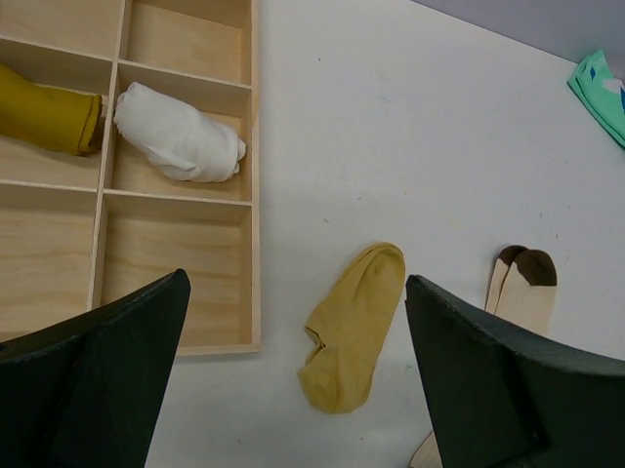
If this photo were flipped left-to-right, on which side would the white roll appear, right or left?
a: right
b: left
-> a
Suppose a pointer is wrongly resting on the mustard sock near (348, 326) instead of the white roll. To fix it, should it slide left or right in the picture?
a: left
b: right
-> a
